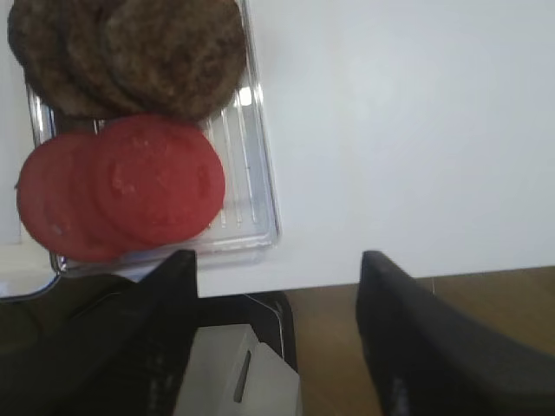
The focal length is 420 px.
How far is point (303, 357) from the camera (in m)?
1.059
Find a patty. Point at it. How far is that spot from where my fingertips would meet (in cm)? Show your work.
Where the fingertips would meet: pixel (278, 281), depth: about 12.2 cm
Patty: pixel (176, 52), depth: about 25.2 cm
Ahead = object depth - fingertip depth = 25.2 - 12.2 = 13.0 cm
Right of the fingertips: about -6.1 cm
Down from the fingertips: about -11.0 cm
Distance = sqrt(ahead^2 + right^2 + down^2) = sqrt(13.0^2 + (-6.1)^2 + (-11.0)^2) = 18.1 cm
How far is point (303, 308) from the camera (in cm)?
105.5
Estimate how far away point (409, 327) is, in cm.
8.1
